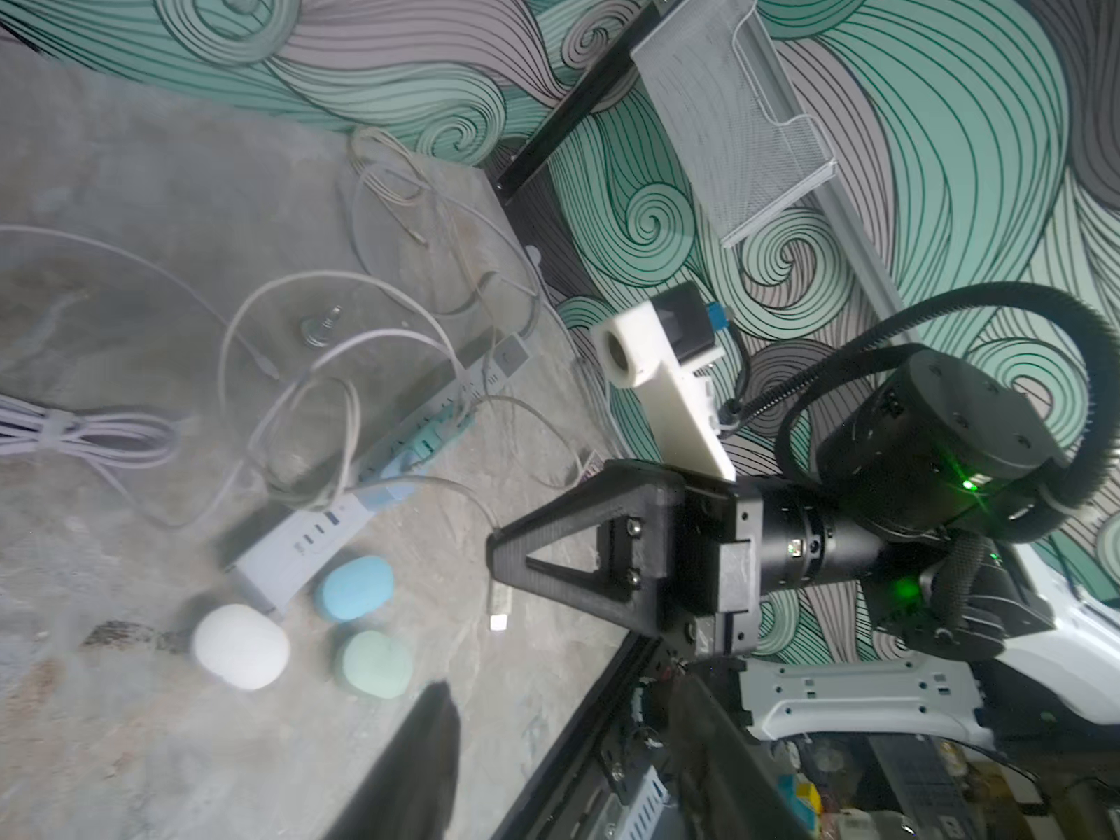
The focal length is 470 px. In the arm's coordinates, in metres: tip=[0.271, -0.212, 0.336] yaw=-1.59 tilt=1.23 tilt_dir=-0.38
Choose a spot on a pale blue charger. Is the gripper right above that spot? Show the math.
Pale blue charger: at (353, 593)
Where the gripper would land: (186, 751)
Gap right in the picture: about 0.070 m
Gap up in the picture: about 0.100 m
Picture right, in the arm's axes = (cos(yaw), sin(yaw)) = (cos(-1.59), sin(-1.59)) = (-0.019, -1.000)
Picture up, in the arm's axes = (-sin(yaw), cos(yaw)) = (1.000, -0.019)
Move = gap right * picture right + gap up * picture up = 0.070 * (-0.019, -1.000) + 0.100 * (1.000, -0.019) = (0.099, -0.072) m
Target = tip + move = (0.271, -0.212) + (0.099, -0.072) = (0.370, -0.284) m
Distance to move = sqrt(0.099^2 + (-0.072)^2) = 0.122 m
Lined up (within 0.02 m)? 0.122 >= 0.02, so no
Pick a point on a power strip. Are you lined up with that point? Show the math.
Power strip: at (283, 561)
Where the gripper would land: (186, 751)
Gap right in the picture: about 0.013 m
Gap up in the picture: about 0.107 m
Picture right, in the arm's axes = (cos(yaw), sin(yaw)) = (cos(-1.59), sin(-1.59)) = (-0.019, -1.000)
Picture up, in the arm's axes = (-sin(yaw), cos(yaw)) = (1.000, -0.019)
Move = gap right * picture right + gap up * picture up = 0.013 * (-0.019, -1.000) + 0.107 * (1.000, -0.019) = (0.107, -0.015) m
Target = tip + move = (0.271, -0.212) + (0.107, -0.015) = (0.378, -0.227) m
Distance to move = sqrt(0.107^2 + (-0.015)^2) = 0.108 m
Lined up (within 0.02 m)? 0.108 >= 0.02, so no
